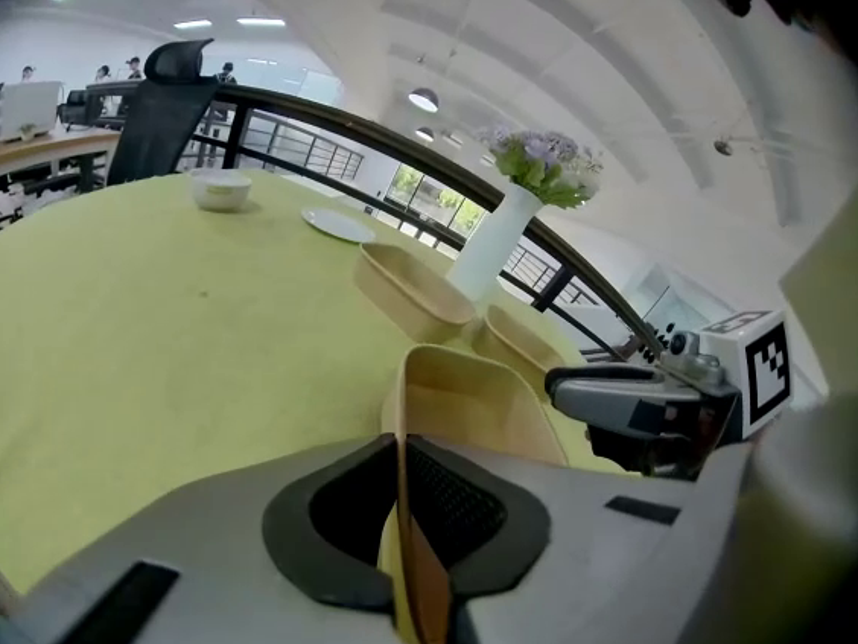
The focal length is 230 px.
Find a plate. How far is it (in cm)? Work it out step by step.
Position in the image: (340, 224)
Edges: (303, 211), (373, 239)
Span in pixels = sqrt((373 - 303)^2 + (239 - 211)^2) = 75 px
Physical span ≈ 14.5 cm
Depth = focal length * physical span / span in pixels = 230 * 14.5 / 75 = 44.5 cm
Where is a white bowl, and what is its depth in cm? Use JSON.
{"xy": [219, 191], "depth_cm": 24.1}
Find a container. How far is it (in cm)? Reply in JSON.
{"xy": [478, 398], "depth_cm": 16.9}
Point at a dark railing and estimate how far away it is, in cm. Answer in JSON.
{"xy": [324, 124], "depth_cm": 59.0}
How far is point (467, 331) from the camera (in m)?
0.34
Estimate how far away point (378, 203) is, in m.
0.74
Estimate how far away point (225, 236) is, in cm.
23.4
